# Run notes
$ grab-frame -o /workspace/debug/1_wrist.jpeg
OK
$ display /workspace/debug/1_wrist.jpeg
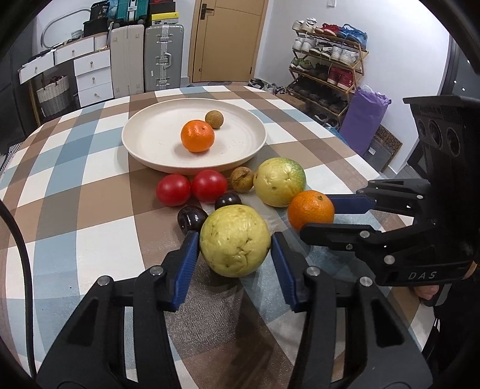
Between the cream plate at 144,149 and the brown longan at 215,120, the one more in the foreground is the cream plate.
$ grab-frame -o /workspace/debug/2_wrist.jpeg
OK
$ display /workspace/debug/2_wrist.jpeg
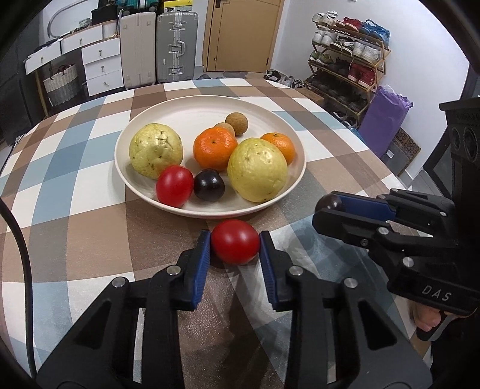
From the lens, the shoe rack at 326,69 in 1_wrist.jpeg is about 1222 mm away.
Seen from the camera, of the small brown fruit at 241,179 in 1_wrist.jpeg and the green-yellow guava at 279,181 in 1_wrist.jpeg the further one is the small brown fruit.
